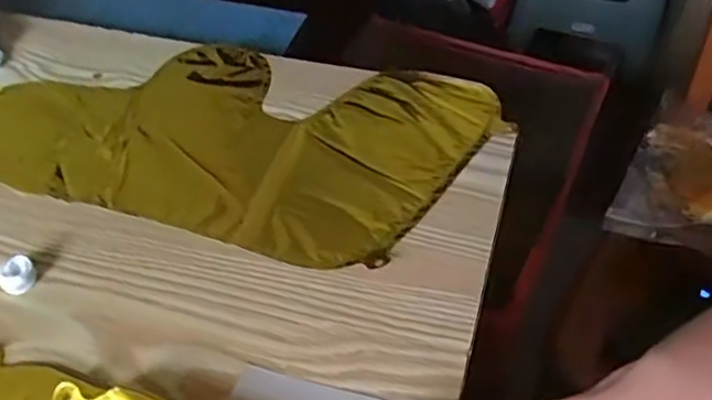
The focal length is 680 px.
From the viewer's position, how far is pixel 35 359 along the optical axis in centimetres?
37.1

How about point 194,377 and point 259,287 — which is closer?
point 194,377

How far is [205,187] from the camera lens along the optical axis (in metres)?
0.455

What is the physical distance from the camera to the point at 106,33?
0.579 metres

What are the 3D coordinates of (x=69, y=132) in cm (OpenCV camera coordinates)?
(-21.1, -4.9, 50.3)

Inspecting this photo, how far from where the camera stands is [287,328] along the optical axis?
0.381m

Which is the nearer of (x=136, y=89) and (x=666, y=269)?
(x=136, y=89)

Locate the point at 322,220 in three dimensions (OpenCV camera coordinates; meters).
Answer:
(-0.021, 0.013, 0.433)

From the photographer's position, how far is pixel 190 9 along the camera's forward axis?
2.194 feet

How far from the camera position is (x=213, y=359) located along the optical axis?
36.7cm

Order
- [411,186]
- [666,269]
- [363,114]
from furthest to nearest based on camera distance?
[666,269] → [363,114] → [411,186]

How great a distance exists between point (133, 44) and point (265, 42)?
13.6 centimetres

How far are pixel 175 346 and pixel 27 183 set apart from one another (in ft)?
0.611

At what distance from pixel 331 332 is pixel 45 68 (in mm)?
348

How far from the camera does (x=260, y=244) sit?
0.426 metres

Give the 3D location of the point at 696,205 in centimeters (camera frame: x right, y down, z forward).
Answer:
(39.8, 0.7, 79.9)

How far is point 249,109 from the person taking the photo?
0.511m

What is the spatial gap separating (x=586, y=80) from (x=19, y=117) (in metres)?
0.734

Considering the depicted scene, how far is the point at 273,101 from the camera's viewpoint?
0.522 meters

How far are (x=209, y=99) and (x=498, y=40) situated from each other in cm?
182.2

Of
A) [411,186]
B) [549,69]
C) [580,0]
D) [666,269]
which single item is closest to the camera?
[411,186]

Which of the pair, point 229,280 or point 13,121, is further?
point 13,121

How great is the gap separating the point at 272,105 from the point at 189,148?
0.075m
